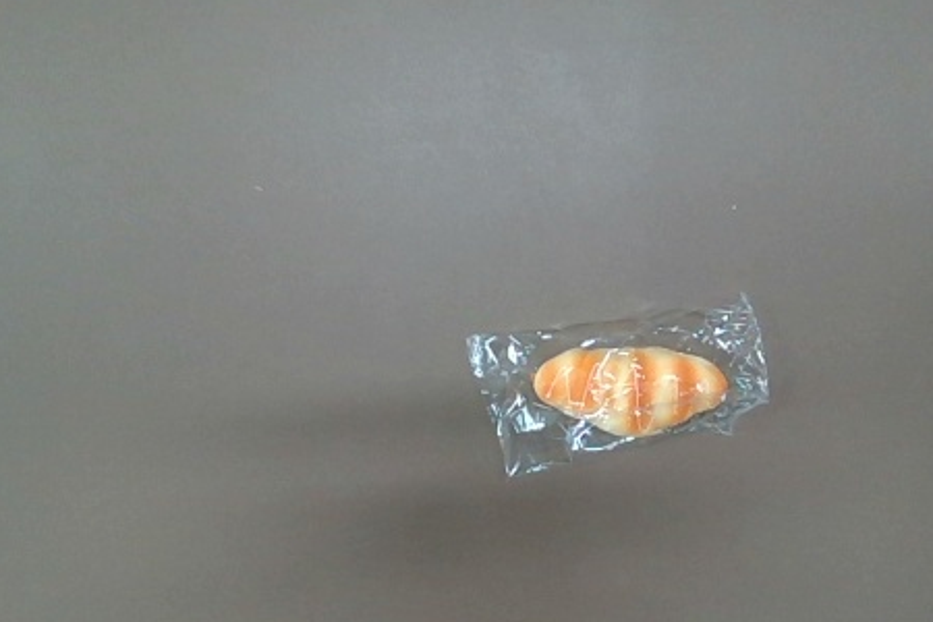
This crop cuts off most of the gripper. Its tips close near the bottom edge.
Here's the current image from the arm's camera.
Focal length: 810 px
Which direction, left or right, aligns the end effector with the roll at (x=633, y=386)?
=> right
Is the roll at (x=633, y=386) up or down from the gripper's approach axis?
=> down
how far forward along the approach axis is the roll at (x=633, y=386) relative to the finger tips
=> 0.374 metres
